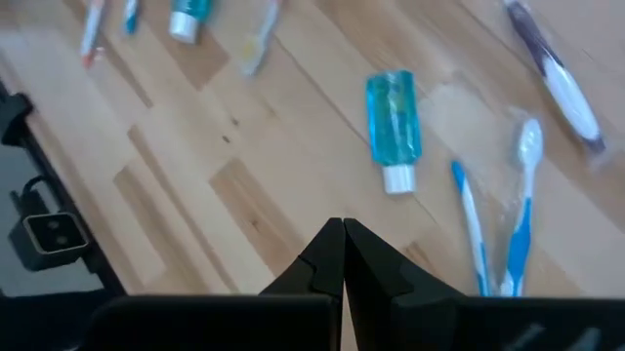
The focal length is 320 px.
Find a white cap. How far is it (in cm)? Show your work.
Location: (400, 178)
Opposite edges: (383, 181), (415, 177)
Size in the image = √((415 - 383)² + (181 - 177)²) = 32 px
Real size ≈ 2.3 cm
Depth = focal length × real size / size in the image = 320 × 2.3 / 32 = 23.0 cm
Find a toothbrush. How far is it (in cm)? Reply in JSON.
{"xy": [530, 142], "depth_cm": 21.4}
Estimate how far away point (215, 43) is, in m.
0.30
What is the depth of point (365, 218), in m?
0.26
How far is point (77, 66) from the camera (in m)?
0.34
